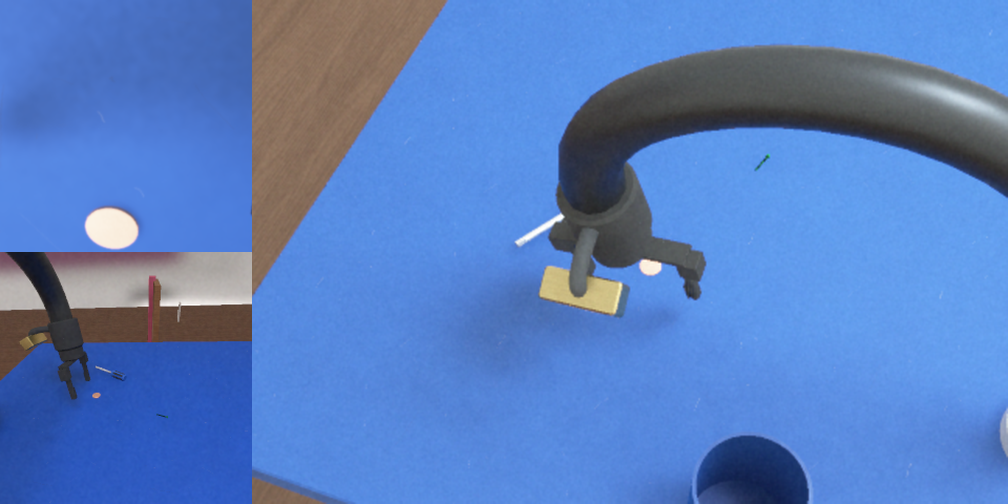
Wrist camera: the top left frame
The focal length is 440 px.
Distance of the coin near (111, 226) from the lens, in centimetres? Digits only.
17.5
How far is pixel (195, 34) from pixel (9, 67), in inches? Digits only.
2.4
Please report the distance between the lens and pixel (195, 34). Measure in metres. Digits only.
0.136
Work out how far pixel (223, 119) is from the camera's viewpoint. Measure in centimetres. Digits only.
15.0
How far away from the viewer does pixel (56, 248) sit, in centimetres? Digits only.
18.7
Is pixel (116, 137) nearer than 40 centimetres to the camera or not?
yes
